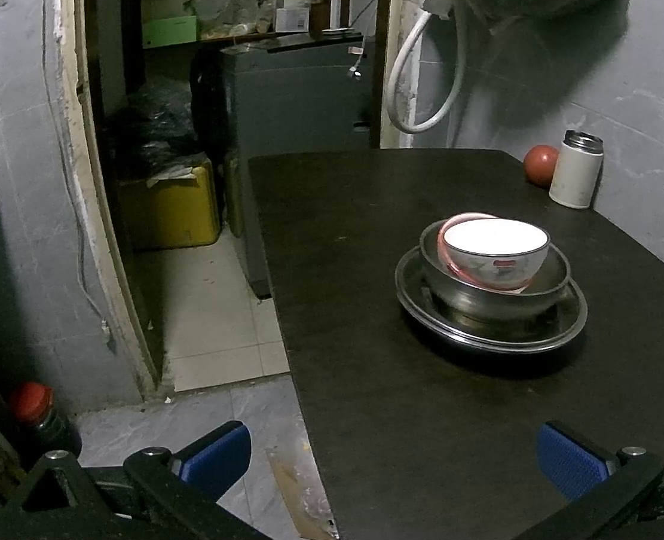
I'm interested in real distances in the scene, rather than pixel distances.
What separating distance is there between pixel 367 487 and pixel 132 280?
1086 mm

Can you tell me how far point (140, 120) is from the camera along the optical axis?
1.670 m

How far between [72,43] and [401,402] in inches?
36.82

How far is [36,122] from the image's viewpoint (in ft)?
2.547

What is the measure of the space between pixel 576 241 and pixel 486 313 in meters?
0.282

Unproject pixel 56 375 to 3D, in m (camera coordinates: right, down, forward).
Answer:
(-0.813, 0.276, 1.099)

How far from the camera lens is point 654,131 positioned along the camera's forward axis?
1.520 feet

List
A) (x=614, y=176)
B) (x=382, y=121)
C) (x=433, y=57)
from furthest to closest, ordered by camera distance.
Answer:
(x=382, y=121), (x=433, y=57), (x=614, y=176)

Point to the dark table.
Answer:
[449,444]

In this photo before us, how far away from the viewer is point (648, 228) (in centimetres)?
49.8

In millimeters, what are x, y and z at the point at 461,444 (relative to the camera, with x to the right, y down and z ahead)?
(80, 110, 260)

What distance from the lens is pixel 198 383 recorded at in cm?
130.2

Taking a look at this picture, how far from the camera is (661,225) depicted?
18.70 inches

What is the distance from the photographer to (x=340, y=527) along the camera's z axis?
0.709 ft

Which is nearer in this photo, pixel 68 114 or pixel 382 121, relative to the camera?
pixel 68 114

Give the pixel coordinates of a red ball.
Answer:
[540,165]

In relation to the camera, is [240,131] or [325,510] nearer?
[325,510]

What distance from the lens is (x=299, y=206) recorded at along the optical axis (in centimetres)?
56.4

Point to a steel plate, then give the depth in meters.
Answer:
(492,329), 0.313 meters

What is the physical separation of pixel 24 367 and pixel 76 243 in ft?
1.436
